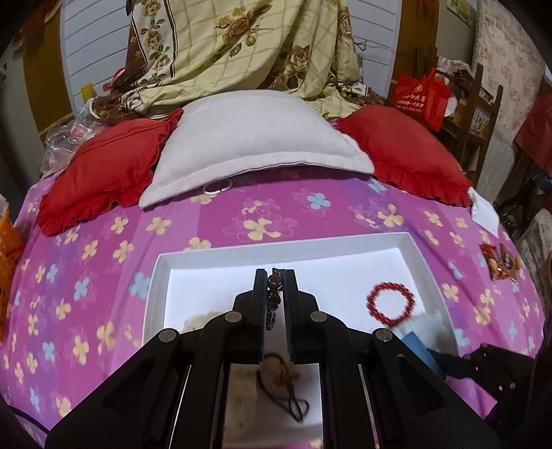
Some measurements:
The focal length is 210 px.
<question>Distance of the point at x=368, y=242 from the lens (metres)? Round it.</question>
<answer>0.26 m</answer>
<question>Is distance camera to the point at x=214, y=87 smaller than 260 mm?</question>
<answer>Nope</answer>
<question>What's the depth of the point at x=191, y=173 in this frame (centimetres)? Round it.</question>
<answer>32 cm</answer>
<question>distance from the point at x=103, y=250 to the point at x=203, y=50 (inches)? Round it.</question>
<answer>30 in</answer>
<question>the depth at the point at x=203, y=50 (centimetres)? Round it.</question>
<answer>56 cm</answer>
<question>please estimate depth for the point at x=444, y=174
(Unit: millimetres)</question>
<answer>352 mm</answer>
